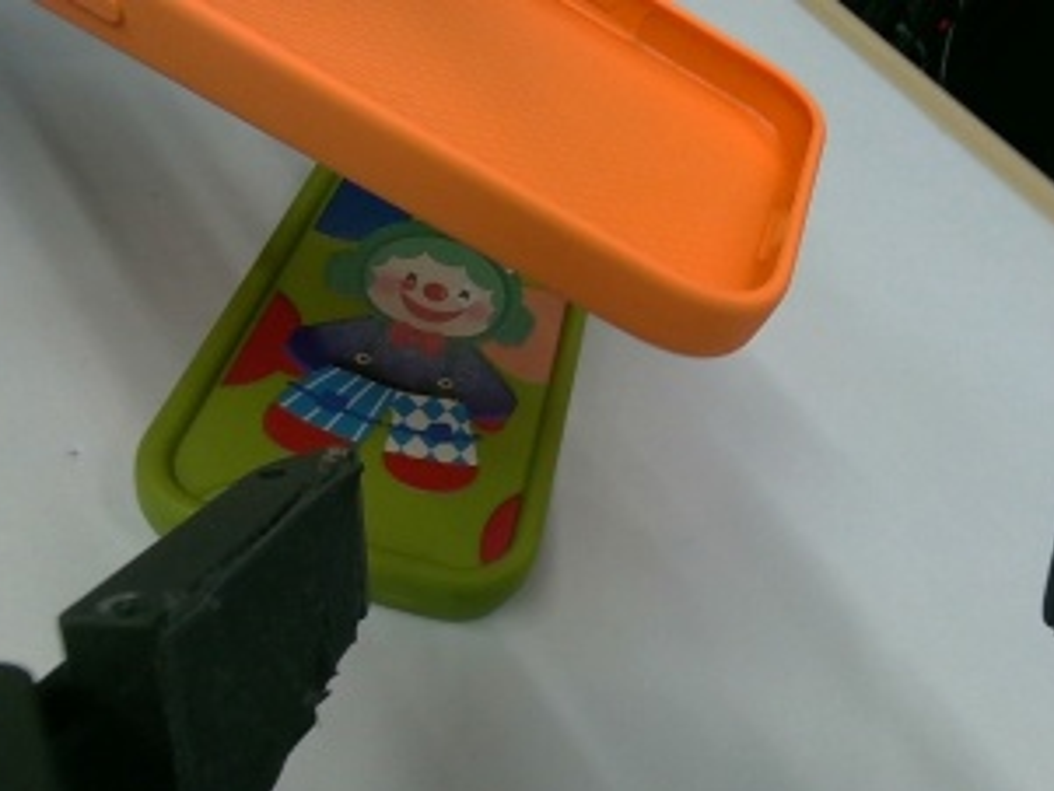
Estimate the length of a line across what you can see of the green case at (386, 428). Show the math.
Actual span ~ 7.7 cm
Opposite edges: (213, 334), (545, 515)
Apparent span = sqrt((545 - 213)**2 + (515 - 334)**2) = 378 px
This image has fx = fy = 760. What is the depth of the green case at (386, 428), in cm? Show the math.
Depth = focal length * actual span / apparent span = 760 * 7.7 / 378 = 15.5 cm
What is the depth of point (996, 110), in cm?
140.3
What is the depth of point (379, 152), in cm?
9.0
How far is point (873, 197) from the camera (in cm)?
30.2
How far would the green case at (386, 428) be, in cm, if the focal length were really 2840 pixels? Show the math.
Depth = focal length * actual span / apparent span = 2840 * 7.7 / 378 = 57.9 cm
